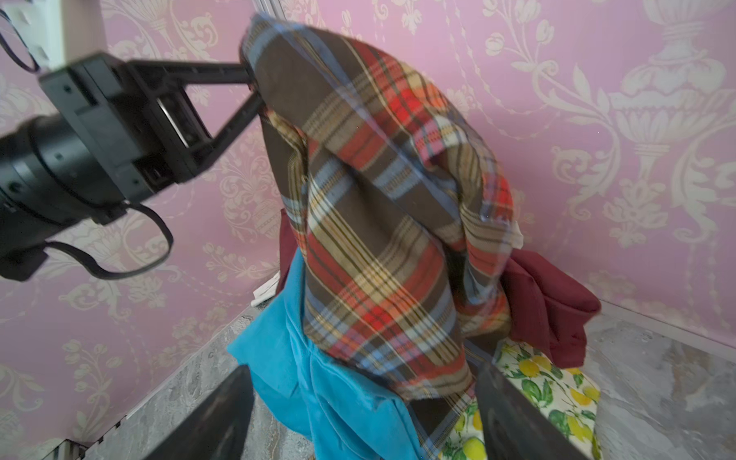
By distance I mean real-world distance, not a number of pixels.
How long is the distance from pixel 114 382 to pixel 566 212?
0.85 metres

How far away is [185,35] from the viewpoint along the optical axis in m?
0.48

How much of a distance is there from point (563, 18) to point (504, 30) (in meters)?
0.06

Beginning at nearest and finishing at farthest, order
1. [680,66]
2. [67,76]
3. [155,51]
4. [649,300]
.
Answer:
[67,76] → [680,66] → [649,300] → [155,51]

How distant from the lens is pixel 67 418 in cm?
51.0

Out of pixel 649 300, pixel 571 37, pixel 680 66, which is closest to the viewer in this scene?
pixel 680 66

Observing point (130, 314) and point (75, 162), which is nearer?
point (75, 162)

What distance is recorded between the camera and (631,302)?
1.333 ft

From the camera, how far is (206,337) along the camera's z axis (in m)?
0.65

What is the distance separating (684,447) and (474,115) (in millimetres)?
414

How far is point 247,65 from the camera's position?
0.17 metres

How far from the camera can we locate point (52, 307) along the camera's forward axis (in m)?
0.46

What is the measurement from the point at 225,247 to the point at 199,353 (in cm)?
21.2

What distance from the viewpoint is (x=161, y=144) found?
0.16 meters

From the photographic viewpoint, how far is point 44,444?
49.8 cm

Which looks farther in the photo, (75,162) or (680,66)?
(680,66)

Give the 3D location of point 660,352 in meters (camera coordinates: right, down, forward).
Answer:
(0.363, 0.143, 0.357)

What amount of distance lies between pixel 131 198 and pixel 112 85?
5.2 centimetres

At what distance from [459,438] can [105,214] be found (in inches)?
14.86

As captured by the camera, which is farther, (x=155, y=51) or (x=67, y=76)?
(x=155, y=51)

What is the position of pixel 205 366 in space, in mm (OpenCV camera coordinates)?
(-319, 250, 542)

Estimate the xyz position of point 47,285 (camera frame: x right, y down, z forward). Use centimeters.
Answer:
(-52.9, 8.5, 44.4)

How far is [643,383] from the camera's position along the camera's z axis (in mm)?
339
